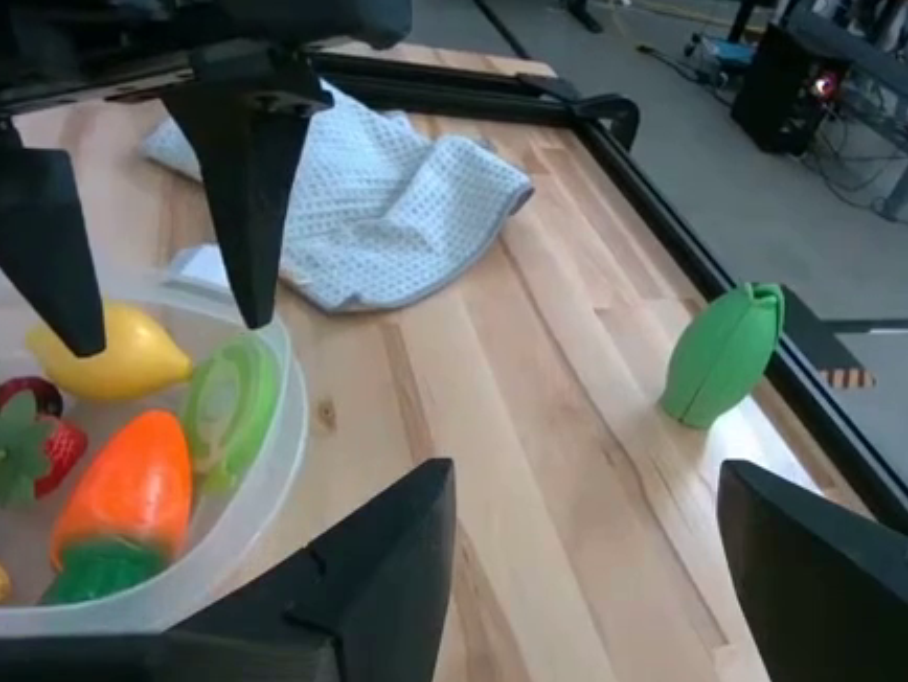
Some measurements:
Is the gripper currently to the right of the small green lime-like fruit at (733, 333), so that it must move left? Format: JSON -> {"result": false}
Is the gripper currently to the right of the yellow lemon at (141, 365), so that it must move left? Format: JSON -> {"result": true}
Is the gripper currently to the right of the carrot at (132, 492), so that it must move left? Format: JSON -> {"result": true}
